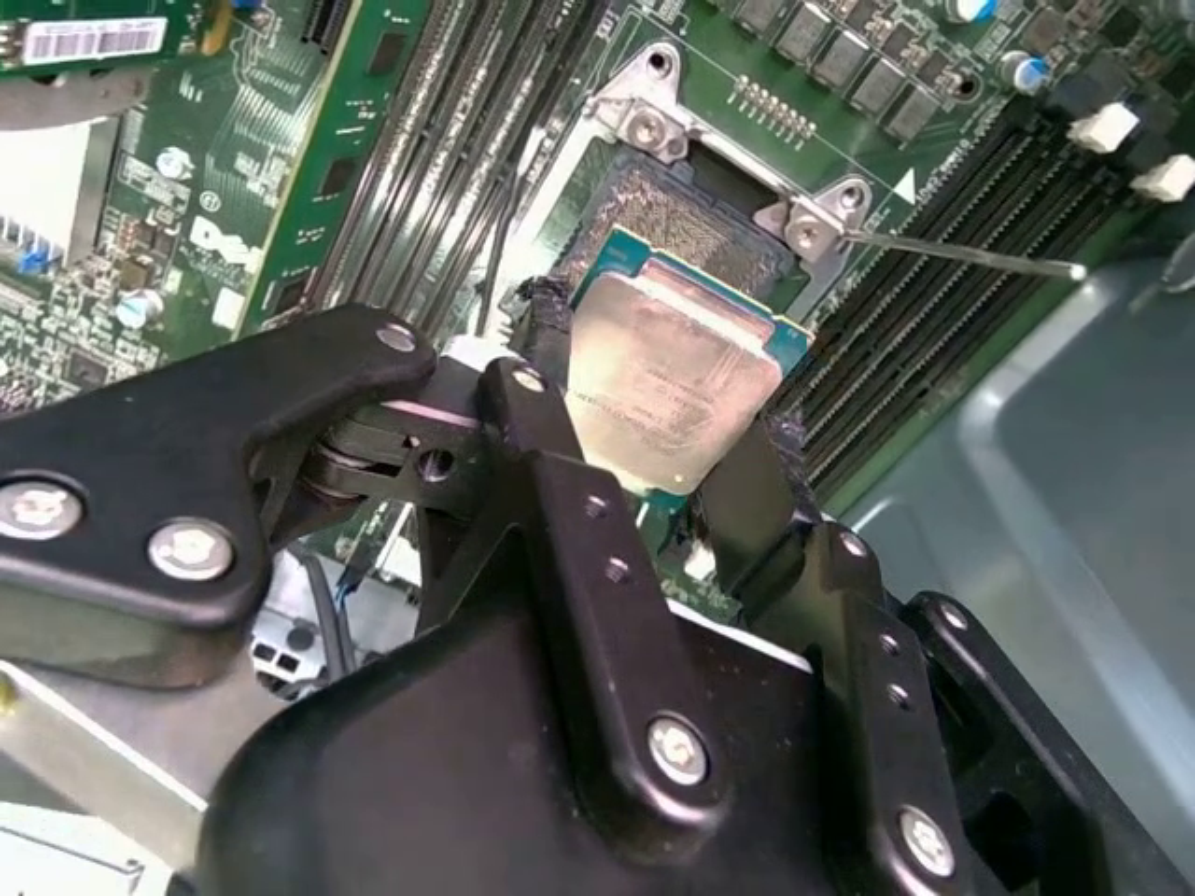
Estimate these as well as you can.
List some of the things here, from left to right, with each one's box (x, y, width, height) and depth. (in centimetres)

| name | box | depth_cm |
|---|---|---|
| green motherboard | [0, 0, 1195, 510] | 18.5 |
| green RAM module | [241, 0, 187, 334] | 14.8 |
| metal CPU socket | [553, 151, 241, 146] | 17.9 |
| metal CPU socket | [568, 231, 239, 264] | 14.4 |

